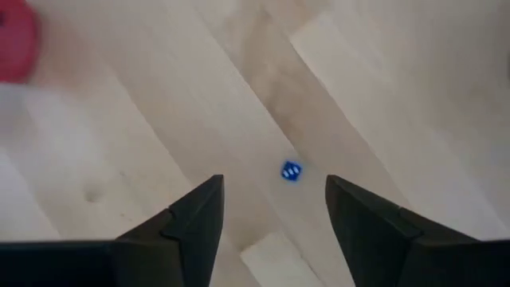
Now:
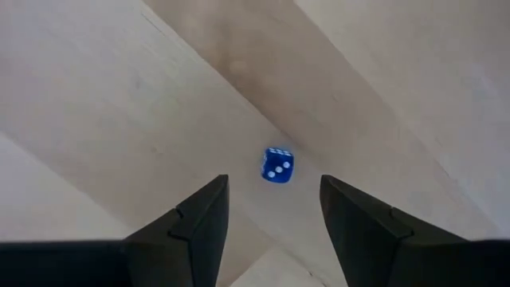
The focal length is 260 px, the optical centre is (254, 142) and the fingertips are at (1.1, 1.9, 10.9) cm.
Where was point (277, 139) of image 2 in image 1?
[292, 153]
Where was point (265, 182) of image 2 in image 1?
[280, 180]
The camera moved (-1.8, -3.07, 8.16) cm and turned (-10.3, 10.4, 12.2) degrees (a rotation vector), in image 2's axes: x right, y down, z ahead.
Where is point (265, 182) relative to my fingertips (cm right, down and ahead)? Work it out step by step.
In image 1: (280, 180)
Lens distortion: small
Corrected for the turn = (280, 180) rotated by (10.3, -10.4, -12.2) degrees = (235, 132)
Disparity in y = 132 - 182 = -50 px
Pixels from centre = 132 - 142 = -10 px
Depth = (focal length * move down - pixels from centre * move ahead) / disparity = (260 * (-3.07) - (-10) * 8.16) / (-50) = (-798.2 - (-81.6)) / (-50) = -716.6 / (-50) = 14.3 cm
Right of the camera = (x - centre x) * depth / focal length = (265 - 254) * 14.3 / 260 = 0.6 cm
Down from the camera = (y - centre y) * depth / focal length = (182 - 142) * 14.3 / 260 = 2.2 cm
From the fingertips = (right, down, depth) - fingertips = (0.6, 2.2, 14.3) - (1.1, 1.9, 10.9) = (-0.5, 0.3, 3.4) cm
Would closing now pinch that exact spot? no
